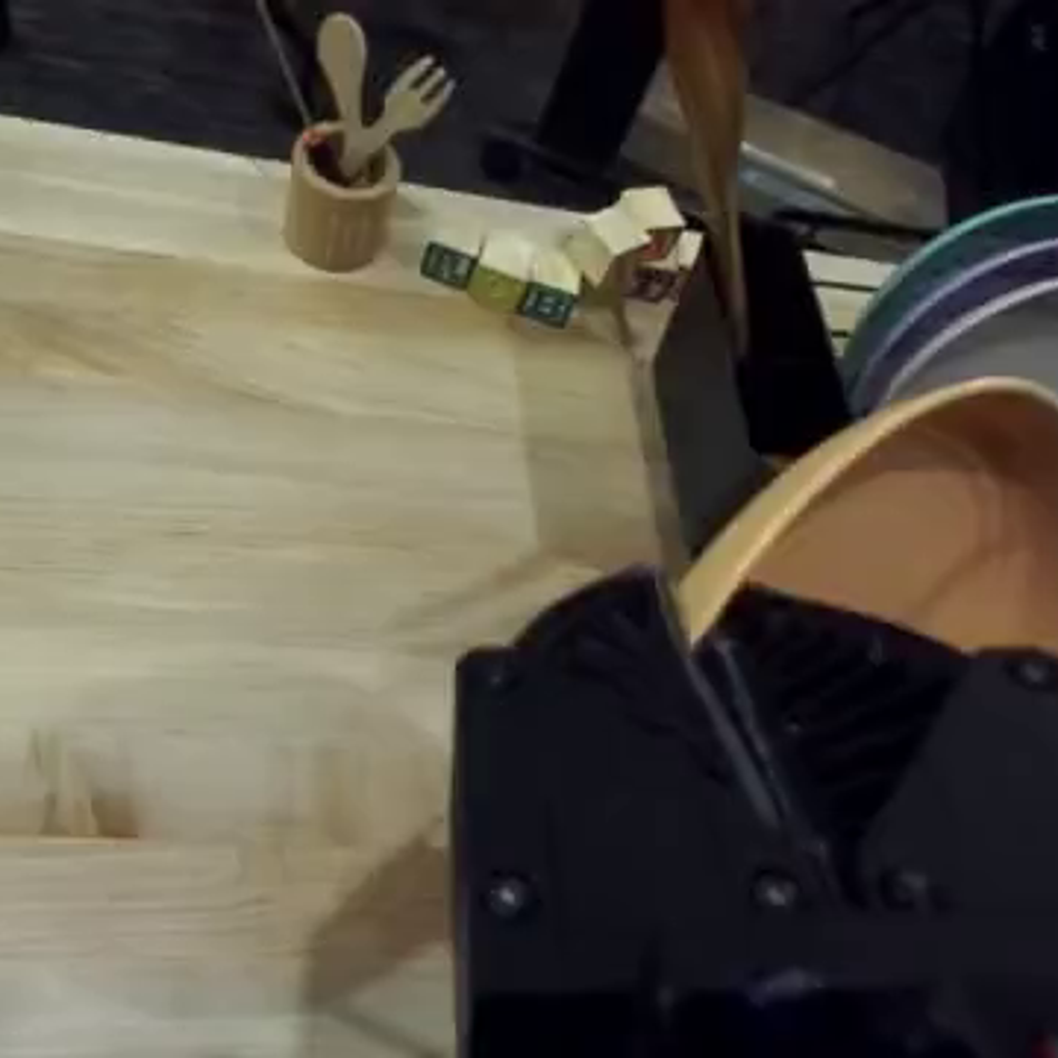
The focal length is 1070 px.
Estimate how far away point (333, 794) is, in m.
0.477
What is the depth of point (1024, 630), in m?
0.235
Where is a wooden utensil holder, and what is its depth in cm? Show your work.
Pixel: (336, 216)
Opposite edges: (289, 187), (389, 211)
Span in pixels = √((389 - 289)² + (211 - 187)²) = 103 px
Real span ≈ 5.6 cm
Distance = focal length · real span / span in pixels = 1070 · 5.6 / 103 = 58.2 cm
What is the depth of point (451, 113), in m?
2.020
